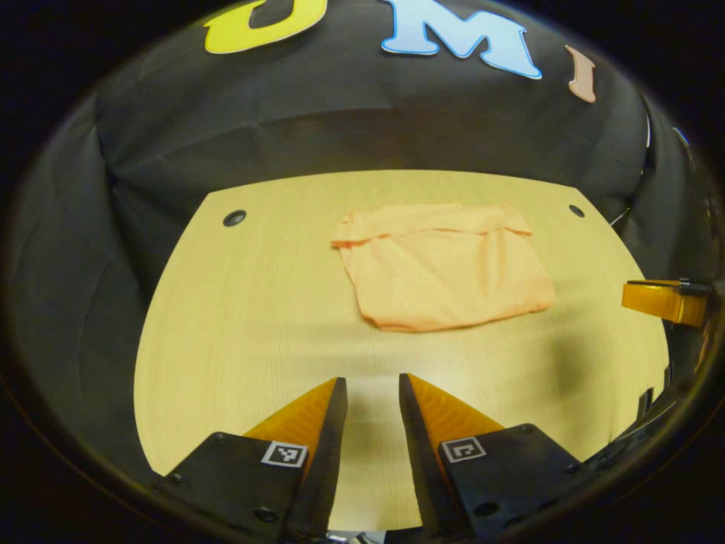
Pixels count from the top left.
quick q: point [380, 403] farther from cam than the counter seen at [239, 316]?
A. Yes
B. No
B
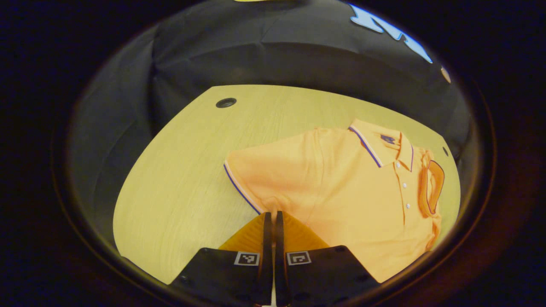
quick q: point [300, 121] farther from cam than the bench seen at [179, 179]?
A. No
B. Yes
B
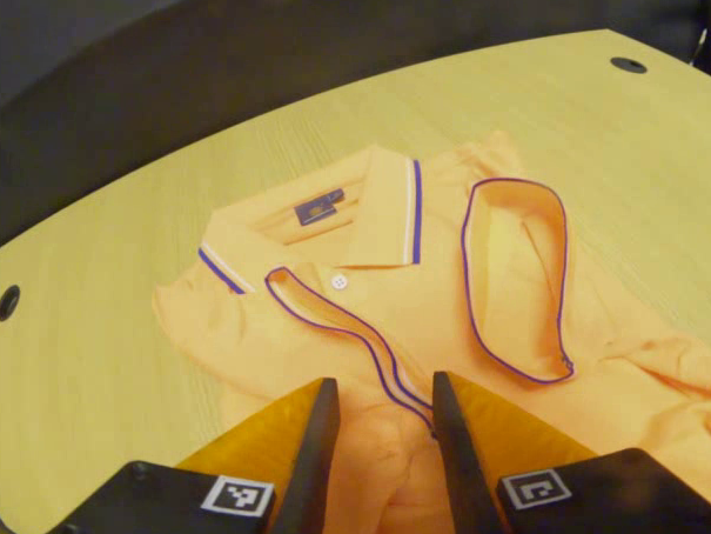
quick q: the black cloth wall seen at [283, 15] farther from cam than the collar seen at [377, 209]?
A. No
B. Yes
B
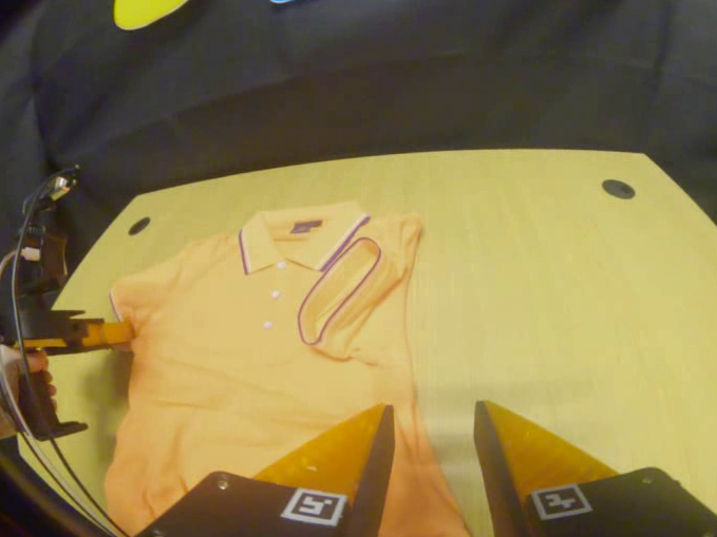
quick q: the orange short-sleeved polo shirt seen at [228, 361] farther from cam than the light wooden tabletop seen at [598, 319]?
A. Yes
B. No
A
